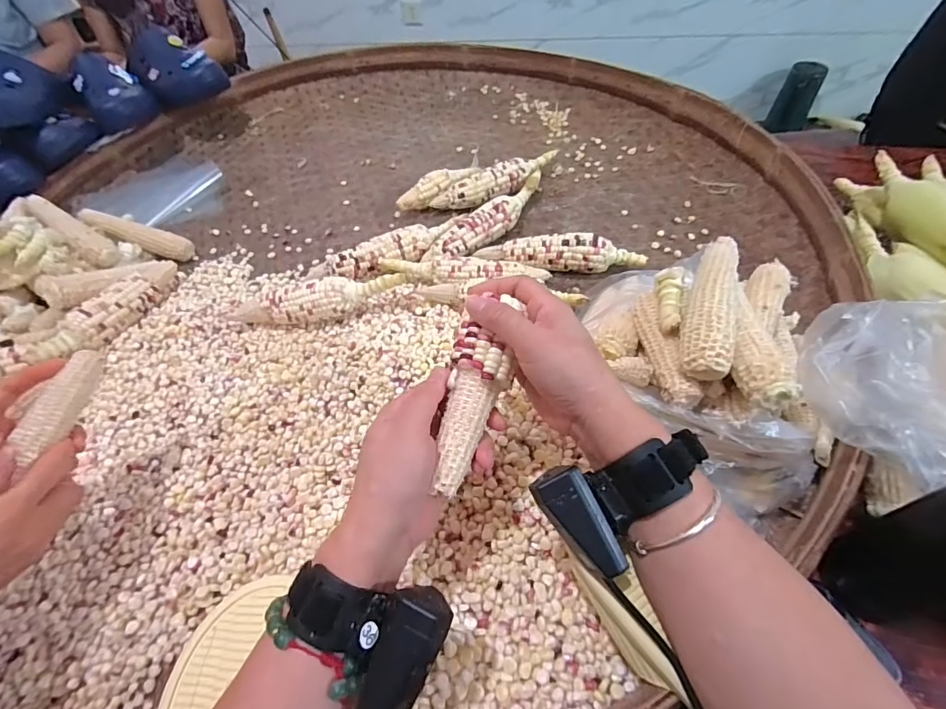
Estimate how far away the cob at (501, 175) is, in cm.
71.5
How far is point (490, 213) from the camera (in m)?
0.63
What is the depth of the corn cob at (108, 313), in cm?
59.4
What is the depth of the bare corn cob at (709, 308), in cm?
36.9
